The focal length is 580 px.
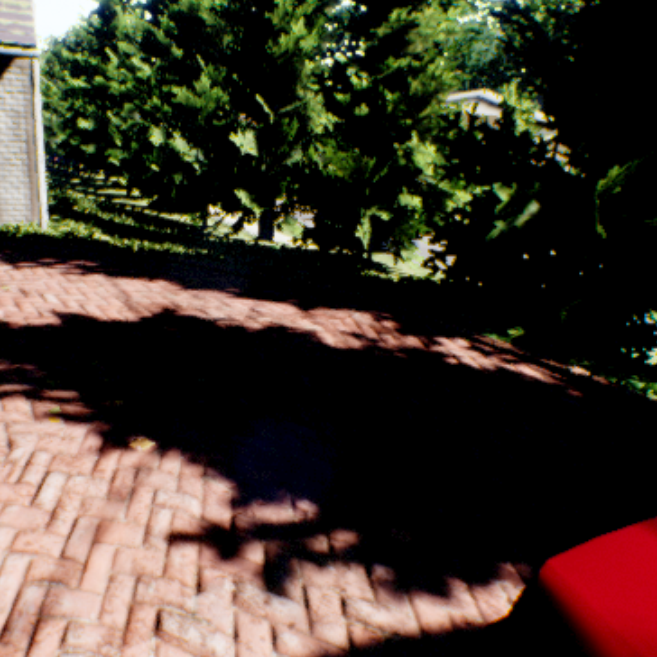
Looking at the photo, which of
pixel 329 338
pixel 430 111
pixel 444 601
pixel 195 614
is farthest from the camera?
pixel 430 111

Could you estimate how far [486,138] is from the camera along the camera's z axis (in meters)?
8.00

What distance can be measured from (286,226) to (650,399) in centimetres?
1144

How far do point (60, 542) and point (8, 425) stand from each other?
1.21m

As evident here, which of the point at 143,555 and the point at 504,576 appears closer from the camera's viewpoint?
the point at 143,555

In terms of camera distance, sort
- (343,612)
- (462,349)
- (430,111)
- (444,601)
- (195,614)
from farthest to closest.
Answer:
(430,111), (462,349), (444,601), (343,612), (195,614)

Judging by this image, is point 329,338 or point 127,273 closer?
point 329,338

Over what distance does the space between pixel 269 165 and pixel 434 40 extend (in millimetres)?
5148

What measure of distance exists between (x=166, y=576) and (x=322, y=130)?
1500 cm

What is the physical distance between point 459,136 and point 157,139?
19495 millimetres

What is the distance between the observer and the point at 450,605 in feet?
10.2

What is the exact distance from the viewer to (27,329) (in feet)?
17.7

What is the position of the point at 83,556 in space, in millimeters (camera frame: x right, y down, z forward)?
(-1282, 1193, 2809)

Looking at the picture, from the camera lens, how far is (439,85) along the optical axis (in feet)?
37.4

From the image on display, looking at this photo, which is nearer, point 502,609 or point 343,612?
point 343,612

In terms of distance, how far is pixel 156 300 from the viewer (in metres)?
6.85

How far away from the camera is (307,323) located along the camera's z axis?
6.59 meters

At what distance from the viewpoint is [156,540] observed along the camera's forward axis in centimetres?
305

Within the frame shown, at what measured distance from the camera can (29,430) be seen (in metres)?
3.62

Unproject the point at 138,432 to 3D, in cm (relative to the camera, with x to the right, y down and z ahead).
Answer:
(-135, 73, 389)

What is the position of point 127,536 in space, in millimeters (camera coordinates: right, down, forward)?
(-1119, 1152, 3012)

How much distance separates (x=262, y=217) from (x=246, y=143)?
2976mm

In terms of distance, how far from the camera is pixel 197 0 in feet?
63.1
